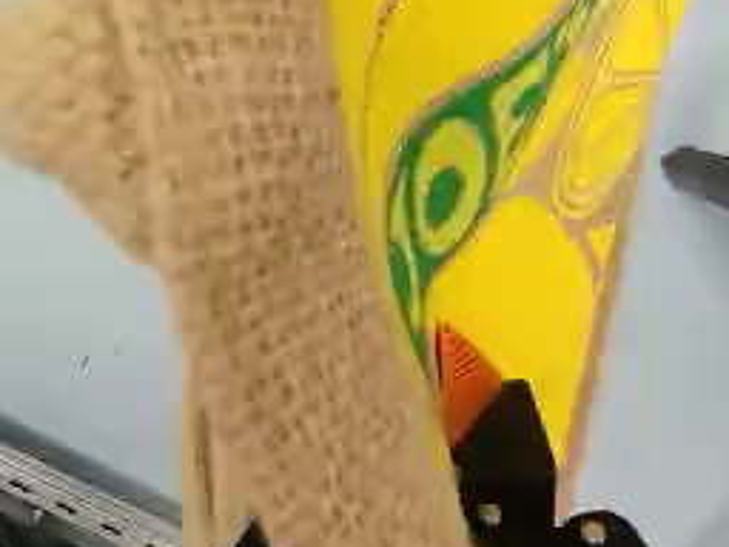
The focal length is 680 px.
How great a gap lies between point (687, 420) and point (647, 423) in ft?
0.173

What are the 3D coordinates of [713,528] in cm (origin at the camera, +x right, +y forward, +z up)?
(46.4, 86.9, -33.9)

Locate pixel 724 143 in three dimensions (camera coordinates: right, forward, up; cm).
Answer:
(40.5, 72.0, 14.6)

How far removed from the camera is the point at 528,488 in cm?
14.0

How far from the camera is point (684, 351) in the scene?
795 mm

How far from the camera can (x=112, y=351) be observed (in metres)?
0.782

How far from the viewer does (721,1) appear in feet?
2.212

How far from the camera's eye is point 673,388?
809 mm

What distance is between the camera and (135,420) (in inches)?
31.77

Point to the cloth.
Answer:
[246, 163]

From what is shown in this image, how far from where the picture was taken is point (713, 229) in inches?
29.56

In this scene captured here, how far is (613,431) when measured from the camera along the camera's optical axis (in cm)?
82.3
